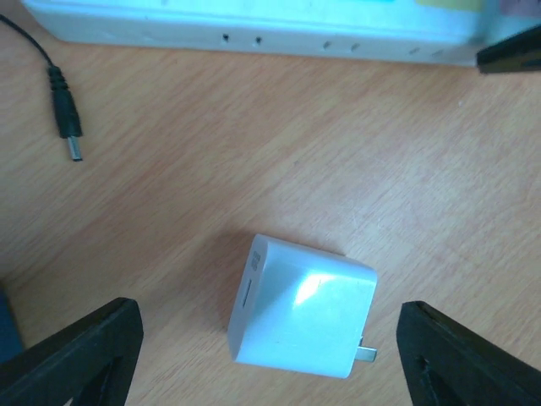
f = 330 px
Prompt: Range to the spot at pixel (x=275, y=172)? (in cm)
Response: ~15.2 centimetres

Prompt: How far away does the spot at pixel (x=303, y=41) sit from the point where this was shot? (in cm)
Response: ~13.1 centimetres

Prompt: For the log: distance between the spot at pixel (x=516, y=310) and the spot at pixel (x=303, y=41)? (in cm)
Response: ~19.6 centimetres

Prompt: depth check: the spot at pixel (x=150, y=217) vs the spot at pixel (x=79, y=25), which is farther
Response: The spot at pixel (x=150, y=217)

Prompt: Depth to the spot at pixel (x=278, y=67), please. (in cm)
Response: ~14.9 centimetres

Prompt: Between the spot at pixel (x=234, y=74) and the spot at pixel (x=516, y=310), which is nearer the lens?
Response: The spot at pixel (x=234, y=74)

